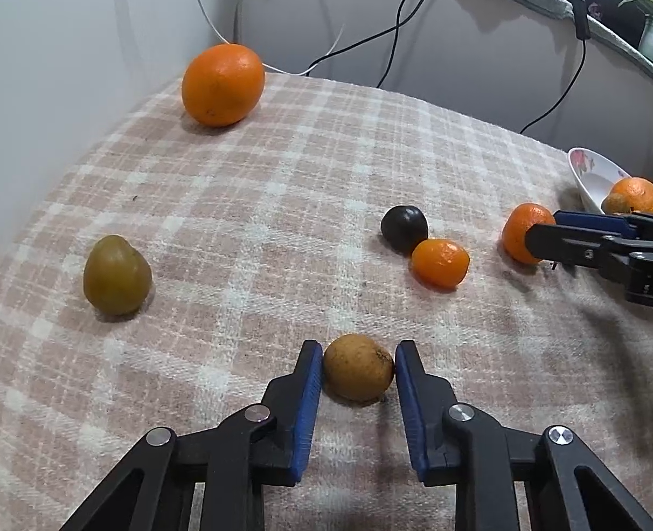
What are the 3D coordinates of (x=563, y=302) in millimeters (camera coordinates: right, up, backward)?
(143, -23, -163)

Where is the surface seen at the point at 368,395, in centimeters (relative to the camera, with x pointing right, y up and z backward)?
(1.5, -4.8, -11.4)

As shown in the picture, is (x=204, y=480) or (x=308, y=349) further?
(x=308, y=349)

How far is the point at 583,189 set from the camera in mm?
195

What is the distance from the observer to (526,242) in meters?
0.151

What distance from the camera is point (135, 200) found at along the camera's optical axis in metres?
0.173

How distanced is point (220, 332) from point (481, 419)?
10.4 centimetres

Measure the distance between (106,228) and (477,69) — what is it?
1.626 feet

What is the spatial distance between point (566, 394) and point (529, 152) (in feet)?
0.851

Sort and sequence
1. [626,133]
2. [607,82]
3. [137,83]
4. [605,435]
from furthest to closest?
[626,133] > [607,82] > [137,83] > [605,435]

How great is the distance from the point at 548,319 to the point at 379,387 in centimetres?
11.4

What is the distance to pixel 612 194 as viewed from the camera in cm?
17.7

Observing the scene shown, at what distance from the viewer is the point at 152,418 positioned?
0.104 m

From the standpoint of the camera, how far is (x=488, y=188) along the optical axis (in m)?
0.224

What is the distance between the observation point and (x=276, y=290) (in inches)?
5.79

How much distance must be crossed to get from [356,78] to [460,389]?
1.529 ft

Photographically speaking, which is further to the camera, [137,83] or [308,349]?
[137,83]

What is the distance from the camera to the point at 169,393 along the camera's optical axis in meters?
0.111

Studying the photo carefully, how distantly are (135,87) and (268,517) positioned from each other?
336mm

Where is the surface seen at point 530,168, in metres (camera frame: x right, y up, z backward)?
(0.191, 0.093, -0.261)

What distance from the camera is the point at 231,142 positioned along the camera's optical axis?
21.9 centimetres

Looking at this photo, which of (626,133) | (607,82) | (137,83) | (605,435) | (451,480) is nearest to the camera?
(451,480)

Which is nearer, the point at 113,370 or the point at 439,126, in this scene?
the point at 113,370
